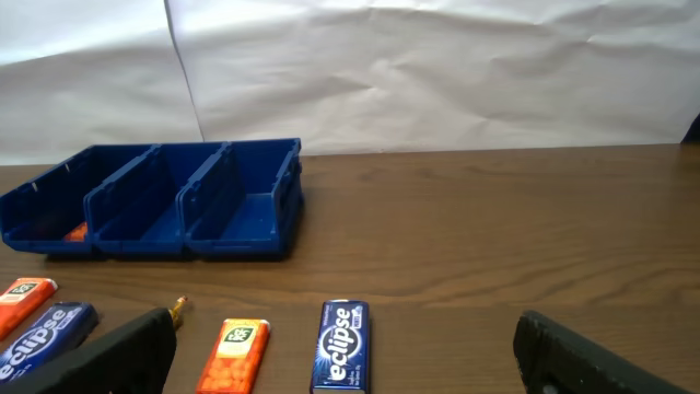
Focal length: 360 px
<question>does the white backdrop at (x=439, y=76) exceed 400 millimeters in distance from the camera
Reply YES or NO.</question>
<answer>YES.</answer>
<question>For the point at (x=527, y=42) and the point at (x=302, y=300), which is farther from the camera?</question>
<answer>point at (x=527, y=42)</answer>
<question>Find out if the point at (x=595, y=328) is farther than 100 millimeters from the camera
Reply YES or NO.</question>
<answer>YES.</answer>
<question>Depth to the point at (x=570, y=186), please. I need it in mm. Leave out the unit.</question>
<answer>487</answer>
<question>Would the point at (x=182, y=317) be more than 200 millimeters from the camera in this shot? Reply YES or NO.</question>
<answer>YES.</answer>
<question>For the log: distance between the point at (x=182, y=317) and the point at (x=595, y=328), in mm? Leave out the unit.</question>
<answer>353</answer>
